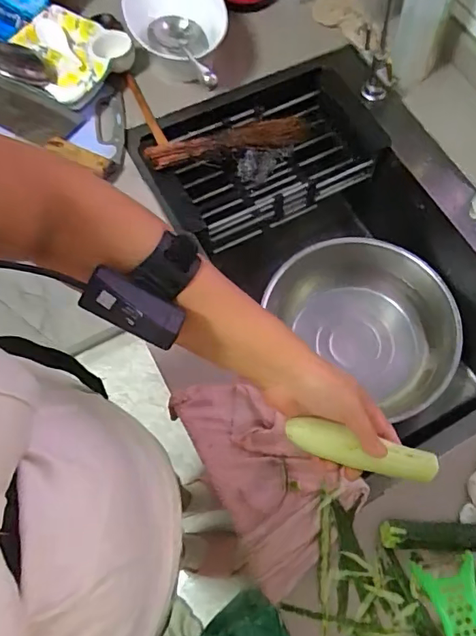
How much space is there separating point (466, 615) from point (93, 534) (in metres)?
0.321

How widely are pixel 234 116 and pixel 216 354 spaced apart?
561mm

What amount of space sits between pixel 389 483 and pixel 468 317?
353mm

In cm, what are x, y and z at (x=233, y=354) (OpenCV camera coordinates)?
(0.0, 3.3, 39.9)

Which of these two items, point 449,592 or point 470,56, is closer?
point 449,592

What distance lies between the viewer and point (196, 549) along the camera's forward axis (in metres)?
1.174

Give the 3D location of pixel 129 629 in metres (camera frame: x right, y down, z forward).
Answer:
(-0.074, 0.219, 0.324)

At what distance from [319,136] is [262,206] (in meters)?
0.183

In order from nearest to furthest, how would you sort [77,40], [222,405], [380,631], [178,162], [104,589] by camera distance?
[104,589] < [380,631] < [222,405] < [178,162] < [77,40]

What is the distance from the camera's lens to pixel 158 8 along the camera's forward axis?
0.883m

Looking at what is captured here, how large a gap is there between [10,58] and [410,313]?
749mm

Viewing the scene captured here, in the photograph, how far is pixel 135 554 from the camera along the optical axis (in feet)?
1.100

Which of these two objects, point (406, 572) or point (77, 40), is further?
point (77, 40)

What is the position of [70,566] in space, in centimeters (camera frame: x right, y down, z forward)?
(-10.2, 15.6, 29.7)

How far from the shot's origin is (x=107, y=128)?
2.663ft

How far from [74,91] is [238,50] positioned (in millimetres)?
294

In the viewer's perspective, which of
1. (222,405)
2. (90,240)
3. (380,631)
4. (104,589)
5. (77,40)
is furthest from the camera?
(77,40)

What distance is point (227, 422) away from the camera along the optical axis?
57.7cm

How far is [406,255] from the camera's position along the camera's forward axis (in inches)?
30.30

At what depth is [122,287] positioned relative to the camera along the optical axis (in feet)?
1.131

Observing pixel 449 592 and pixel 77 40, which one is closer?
pixel 449 592

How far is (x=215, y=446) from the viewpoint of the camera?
56.7cm

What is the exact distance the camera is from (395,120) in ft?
2.688
